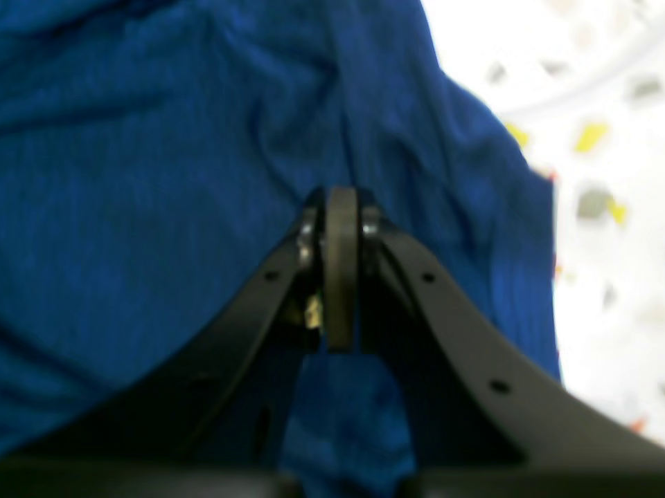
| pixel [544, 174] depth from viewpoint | 5 inches. |
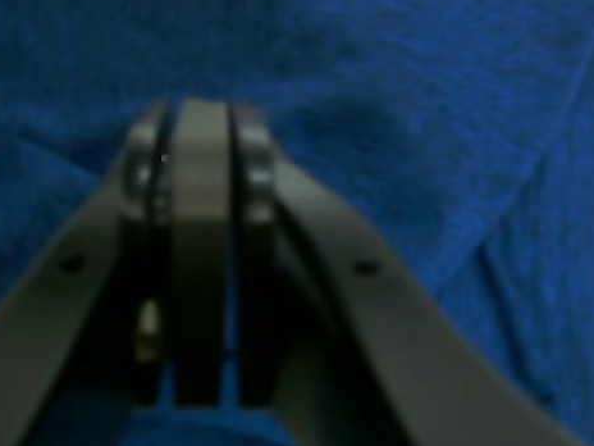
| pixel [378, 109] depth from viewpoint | 8 inches. |
